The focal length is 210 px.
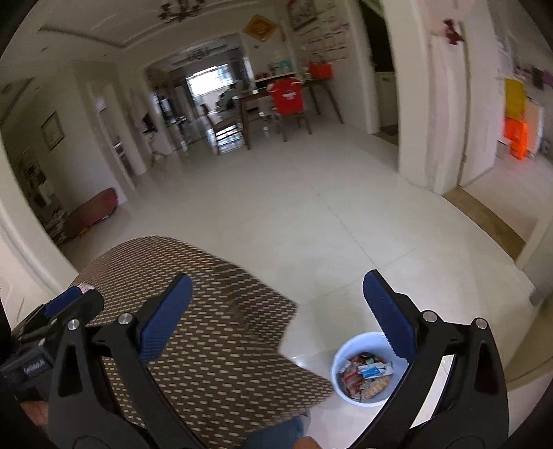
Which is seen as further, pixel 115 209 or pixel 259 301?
pixel 115 209

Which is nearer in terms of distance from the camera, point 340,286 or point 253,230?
point 340,286

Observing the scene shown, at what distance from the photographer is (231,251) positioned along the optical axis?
143.7 centimetres

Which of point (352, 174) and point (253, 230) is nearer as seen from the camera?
point (253, 230)

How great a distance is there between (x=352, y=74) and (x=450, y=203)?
1.982 m

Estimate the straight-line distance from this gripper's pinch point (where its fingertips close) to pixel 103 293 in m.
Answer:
0.433

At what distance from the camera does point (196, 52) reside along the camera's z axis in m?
3.781

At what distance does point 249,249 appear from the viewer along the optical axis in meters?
1.410

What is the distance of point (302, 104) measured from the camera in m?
2.576

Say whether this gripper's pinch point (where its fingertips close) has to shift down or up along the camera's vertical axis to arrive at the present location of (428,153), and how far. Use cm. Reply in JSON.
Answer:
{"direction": "up", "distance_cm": 48.4}

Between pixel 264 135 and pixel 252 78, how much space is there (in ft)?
5.603

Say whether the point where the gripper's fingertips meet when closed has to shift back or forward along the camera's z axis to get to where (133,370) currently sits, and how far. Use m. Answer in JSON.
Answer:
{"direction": "back", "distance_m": 0.088}

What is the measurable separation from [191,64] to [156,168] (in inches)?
114.62

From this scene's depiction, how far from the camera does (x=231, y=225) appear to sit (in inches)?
65.47

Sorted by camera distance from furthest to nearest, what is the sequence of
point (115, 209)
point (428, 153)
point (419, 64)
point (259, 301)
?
1. point (115, 209)
2. point (428, 153)
3. point (419, 64)
4. point (259, 301)

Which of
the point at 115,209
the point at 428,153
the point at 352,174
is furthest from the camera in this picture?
the point at 115,209

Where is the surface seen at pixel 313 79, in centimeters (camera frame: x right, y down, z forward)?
(55.6, -201.3, 270.5)

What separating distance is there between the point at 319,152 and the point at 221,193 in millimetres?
1169

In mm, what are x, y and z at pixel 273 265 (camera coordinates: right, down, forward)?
(-17, 308, 1257)

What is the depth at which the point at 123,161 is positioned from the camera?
3341mm

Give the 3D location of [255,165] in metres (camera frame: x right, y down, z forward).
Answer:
(-0.245, -0.564, 2.428)

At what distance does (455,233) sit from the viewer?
103.6 centimetres

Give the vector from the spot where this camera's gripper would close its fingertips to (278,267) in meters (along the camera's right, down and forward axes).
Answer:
(0.009, 0.276, 1.110)

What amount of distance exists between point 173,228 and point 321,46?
125.62 inches

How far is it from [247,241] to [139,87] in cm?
433.1

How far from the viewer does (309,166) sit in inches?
82.73

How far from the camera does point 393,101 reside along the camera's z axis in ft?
7.647
